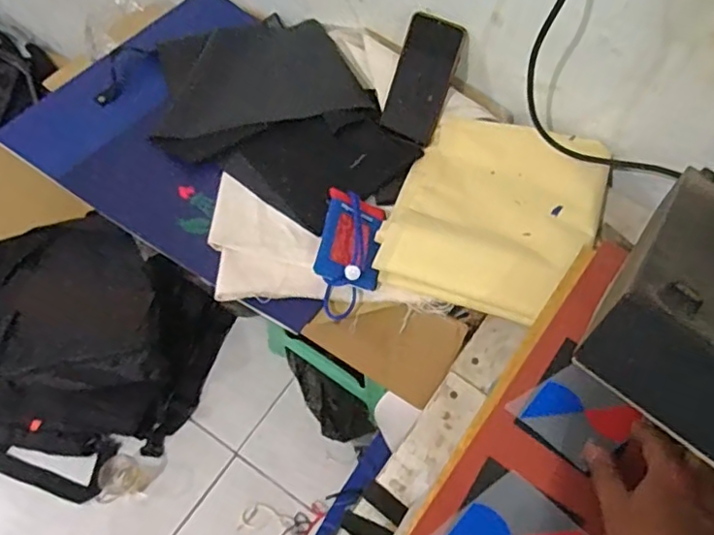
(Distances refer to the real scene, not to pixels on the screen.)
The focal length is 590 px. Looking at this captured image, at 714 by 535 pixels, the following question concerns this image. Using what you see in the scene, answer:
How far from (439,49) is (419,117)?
9.1cm

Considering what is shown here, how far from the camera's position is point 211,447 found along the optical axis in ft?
4.04

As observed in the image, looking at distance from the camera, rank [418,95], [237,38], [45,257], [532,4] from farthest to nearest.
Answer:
[45,257], [237,38], [418,95], [532,4]

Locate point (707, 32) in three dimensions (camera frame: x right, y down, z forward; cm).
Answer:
(35.2, -23.6, 57.2)

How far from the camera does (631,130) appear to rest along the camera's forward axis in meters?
0.72

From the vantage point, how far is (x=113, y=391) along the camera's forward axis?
4.048ft

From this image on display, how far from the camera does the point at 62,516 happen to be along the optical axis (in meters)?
1.19

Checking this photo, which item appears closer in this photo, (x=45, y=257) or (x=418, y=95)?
(x=418, y=95)

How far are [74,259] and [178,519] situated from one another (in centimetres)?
60.1

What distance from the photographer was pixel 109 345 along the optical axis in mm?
1235

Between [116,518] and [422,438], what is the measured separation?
816 mm

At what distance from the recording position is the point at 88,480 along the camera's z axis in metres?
1.22

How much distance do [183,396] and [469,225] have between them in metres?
0.87

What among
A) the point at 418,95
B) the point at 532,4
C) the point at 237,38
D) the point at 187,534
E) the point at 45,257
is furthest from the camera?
the point at 45,257

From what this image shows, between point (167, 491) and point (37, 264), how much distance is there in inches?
22.64

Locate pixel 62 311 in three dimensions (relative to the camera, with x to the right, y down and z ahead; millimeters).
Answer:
(-617, 93, 1283)

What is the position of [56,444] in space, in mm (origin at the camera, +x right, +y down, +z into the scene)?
(-616, 365, 1257)

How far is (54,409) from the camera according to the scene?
124.9 cm

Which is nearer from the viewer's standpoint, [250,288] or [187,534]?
[250,288]

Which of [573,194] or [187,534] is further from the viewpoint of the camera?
[187,534]

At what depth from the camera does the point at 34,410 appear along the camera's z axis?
1251mm

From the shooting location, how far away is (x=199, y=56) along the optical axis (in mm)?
918

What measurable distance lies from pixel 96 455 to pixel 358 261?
33.86 inches
